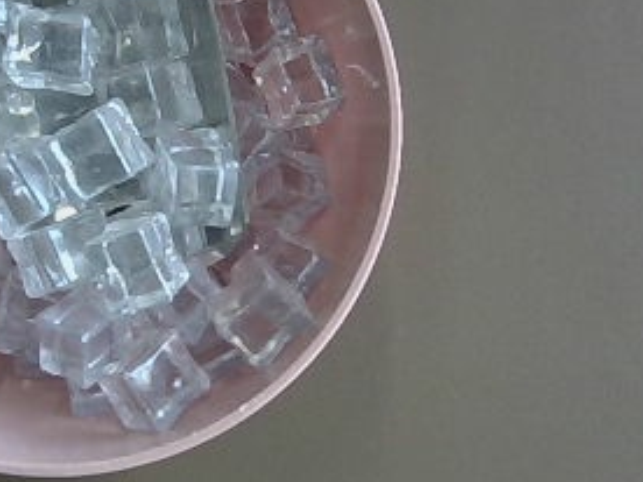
the spot at pixel (516, 59) camera distance: 412 millimetres.
the spot at pixel (131, 320) camera distance: 316 millimetres.
the spot at pixel (464, 166) depth from viewpoint: 408 millimetres.
nearer item, the spot at pixel (467, 310) vs the spot at pixel (117, 338): The spot at pixel (117, 338).
